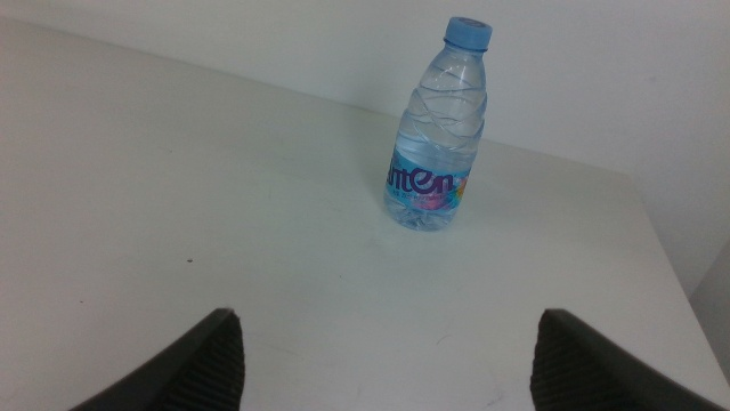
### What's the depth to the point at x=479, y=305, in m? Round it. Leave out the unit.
0.37

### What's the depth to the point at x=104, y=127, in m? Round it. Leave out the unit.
0.48

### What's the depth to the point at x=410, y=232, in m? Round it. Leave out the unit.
0.43

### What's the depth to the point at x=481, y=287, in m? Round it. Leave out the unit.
0.38

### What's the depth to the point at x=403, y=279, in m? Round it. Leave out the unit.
0.38

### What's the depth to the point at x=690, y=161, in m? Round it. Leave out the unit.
0.58

